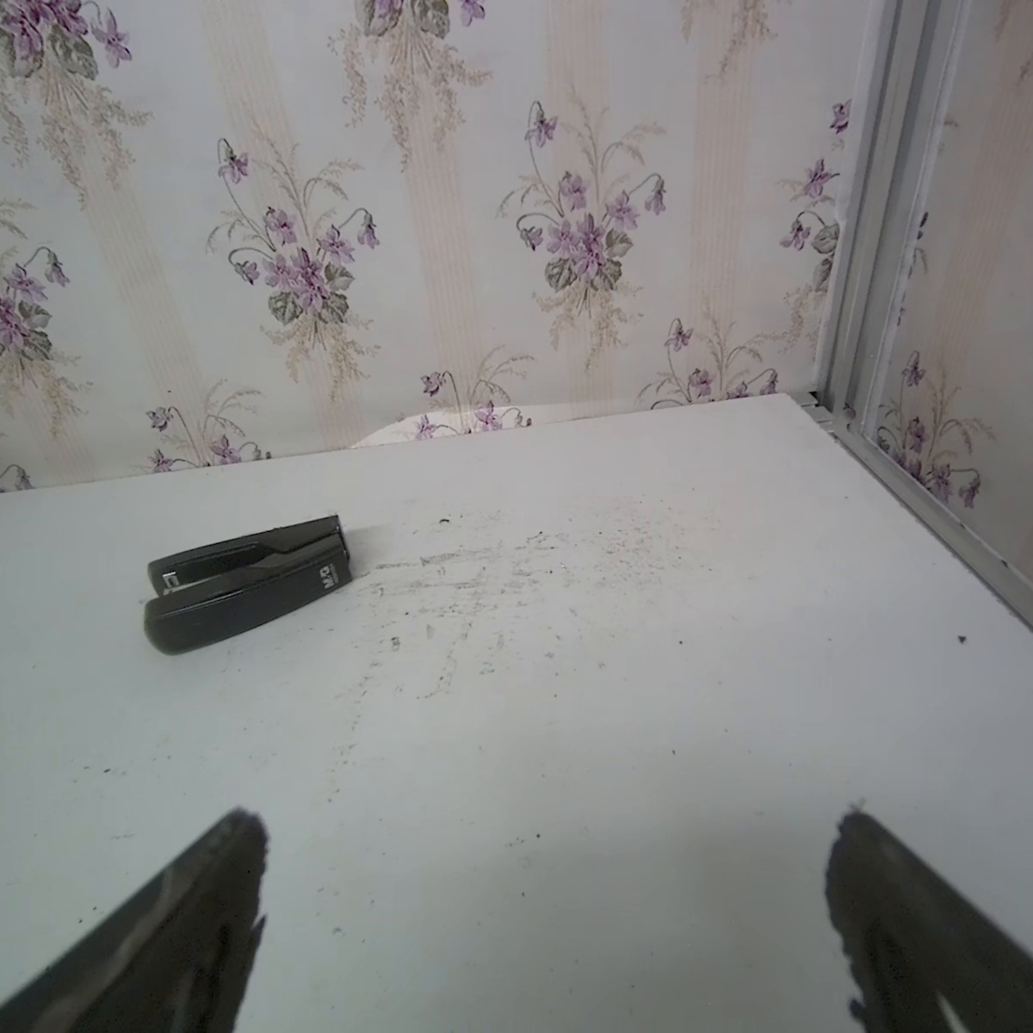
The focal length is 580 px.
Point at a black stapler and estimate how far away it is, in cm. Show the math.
Position in the image: (249, 582)
Endpoints: (233, 539), (257, 626)
Span in the image = √((257 - 233)² + (626 - 539)²) = 90 px
True span ≈ 5.0 cm
Depth = focal length × true span / span in the image = 580 × 5.0 / 90 = 32.2 cm
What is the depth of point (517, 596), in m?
0.310
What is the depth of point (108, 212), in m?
0.434
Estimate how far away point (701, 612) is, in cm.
28.8
